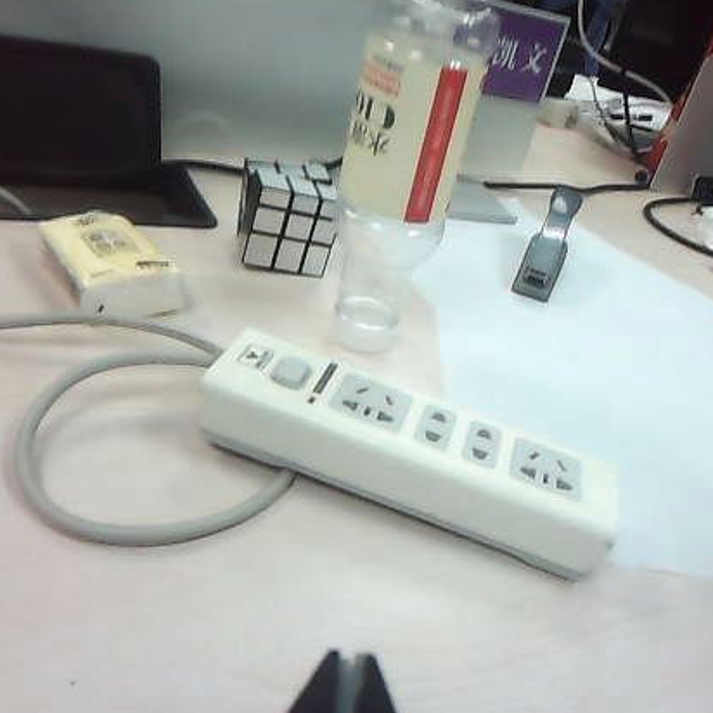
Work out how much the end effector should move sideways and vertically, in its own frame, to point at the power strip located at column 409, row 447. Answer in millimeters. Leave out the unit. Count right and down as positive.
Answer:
(-1, 125)
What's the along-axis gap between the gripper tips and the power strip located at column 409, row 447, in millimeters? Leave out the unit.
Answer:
217
